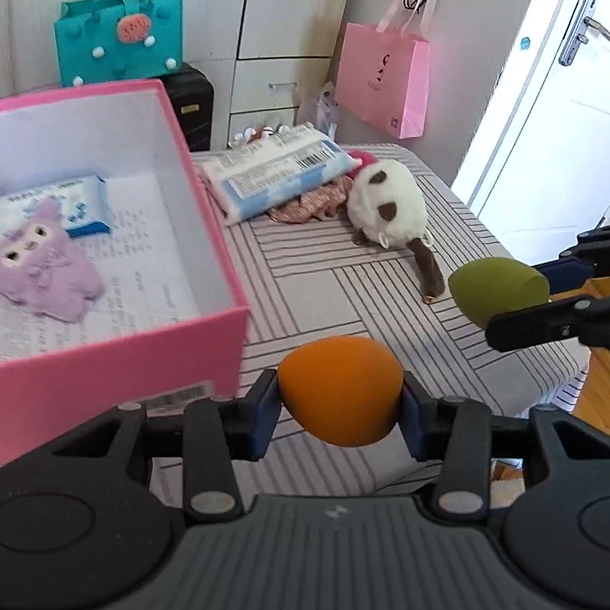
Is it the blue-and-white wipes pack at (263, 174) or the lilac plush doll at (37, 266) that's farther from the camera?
blue-and-white wipes pack
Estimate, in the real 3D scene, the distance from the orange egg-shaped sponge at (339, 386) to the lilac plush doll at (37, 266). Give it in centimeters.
25.4
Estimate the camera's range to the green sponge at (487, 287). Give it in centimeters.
20.0
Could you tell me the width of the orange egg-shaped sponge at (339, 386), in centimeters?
4.1
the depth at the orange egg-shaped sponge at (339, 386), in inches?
5.2
